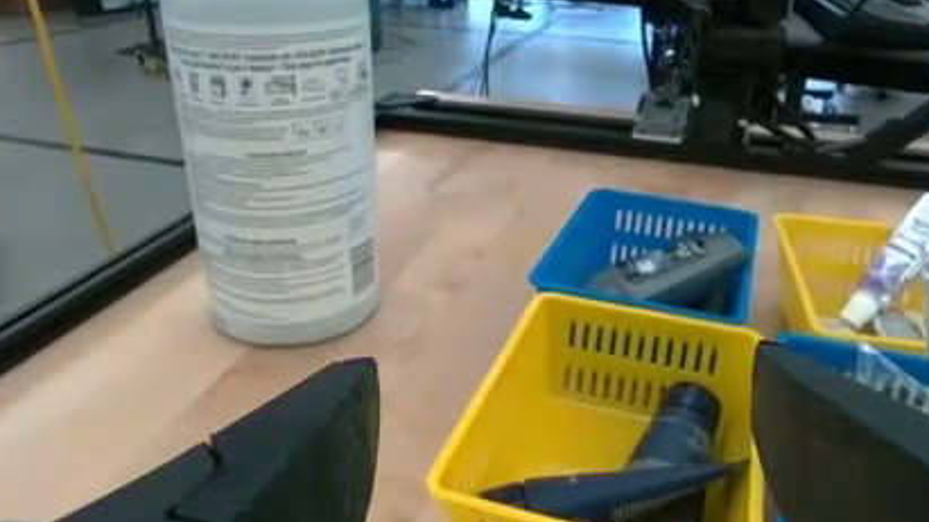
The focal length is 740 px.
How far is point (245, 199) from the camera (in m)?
0.385
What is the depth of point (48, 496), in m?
0.318
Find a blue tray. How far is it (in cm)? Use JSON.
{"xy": [627, 224], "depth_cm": 50.8}
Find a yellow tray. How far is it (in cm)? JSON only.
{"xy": [595, 353], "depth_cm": 37.3}
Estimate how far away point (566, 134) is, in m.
0.775
